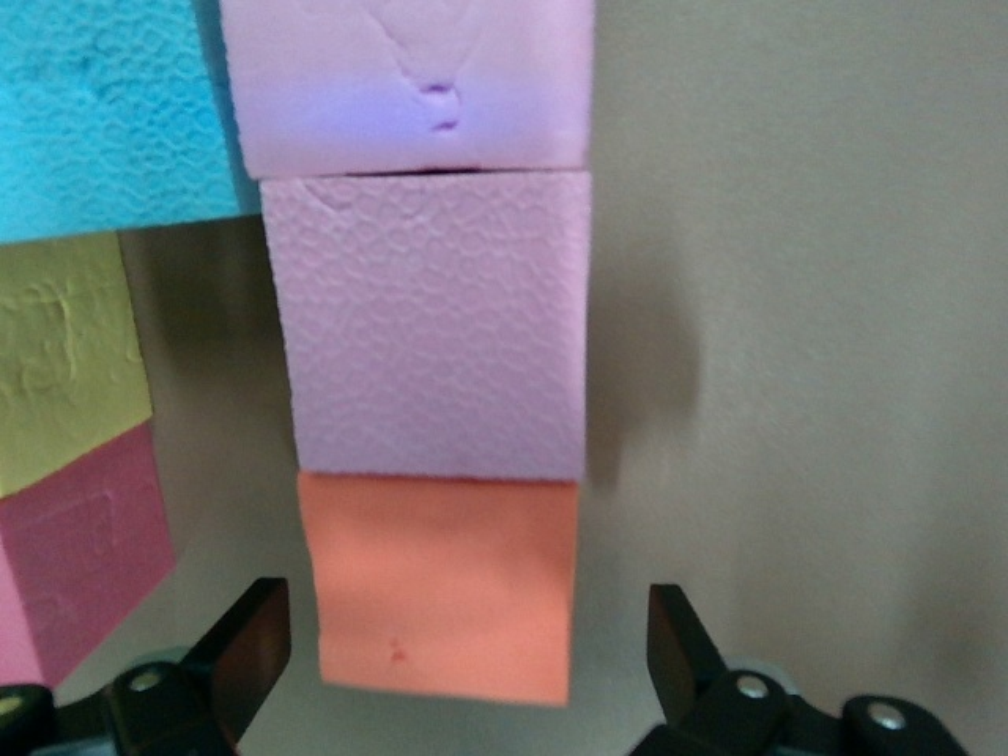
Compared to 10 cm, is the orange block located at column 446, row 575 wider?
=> nope
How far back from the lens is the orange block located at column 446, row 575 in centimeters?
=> about 13.4 cm
